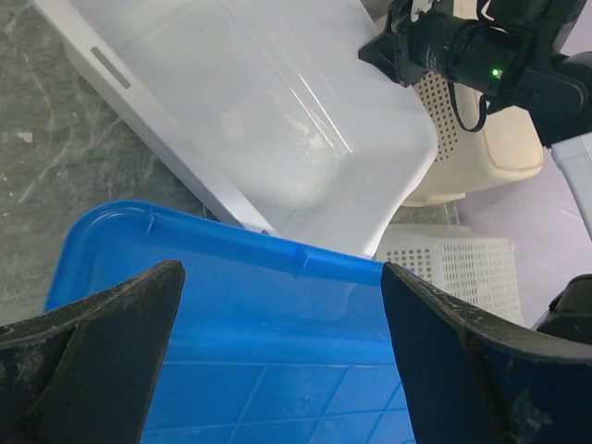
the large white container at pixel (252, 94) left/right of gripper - Left.
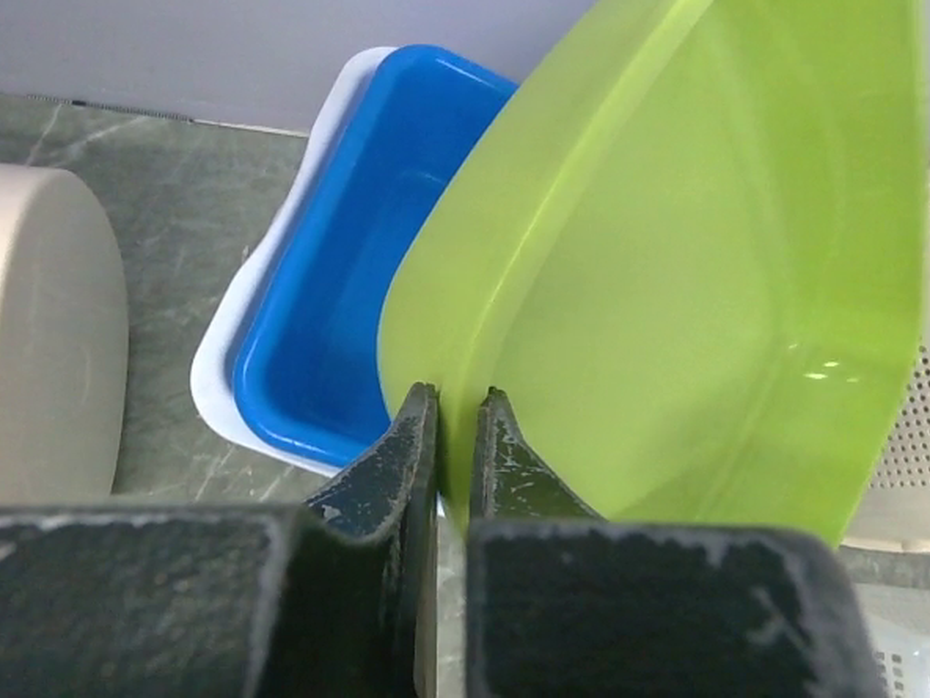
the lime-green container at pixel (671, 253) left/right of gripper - Right.
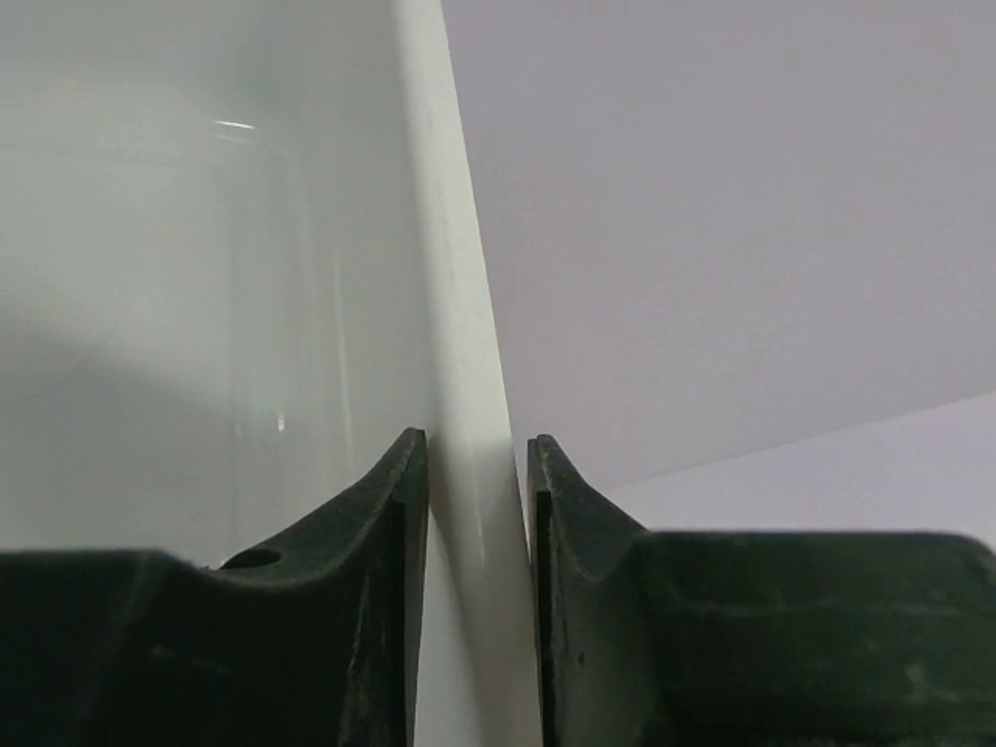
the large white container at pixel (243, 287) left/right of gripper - Left.
